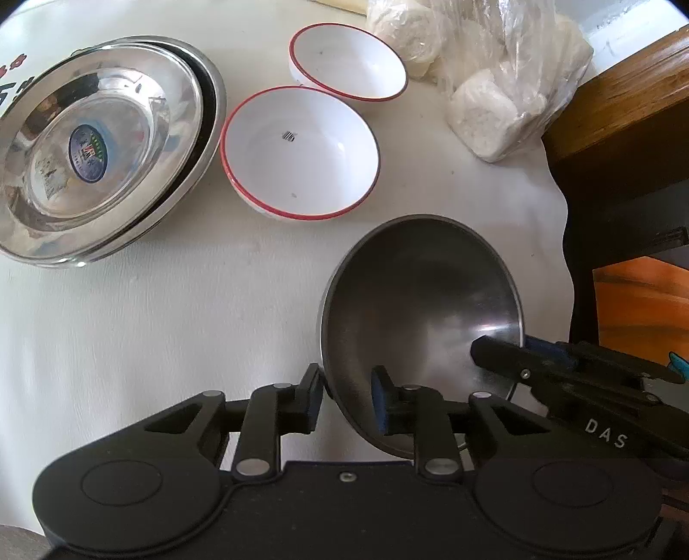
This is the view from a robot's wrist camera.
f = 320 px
I'd like to know how much farther the white red-rimmed bowl seen at <300, 151> is than the spot at pixel <132, 405> from where the camera is. Answer: roughly 5.4 centimetres
The spot at pixel <355, 173> or the white cloth-covered table seen at <172, 310>, farther from camera? Answer: the spot at pixel <355, 173>
From the camera, how far is the large dull grey steel bowl seen at <422, 310>? Answer: roughly 18.4 centimetres
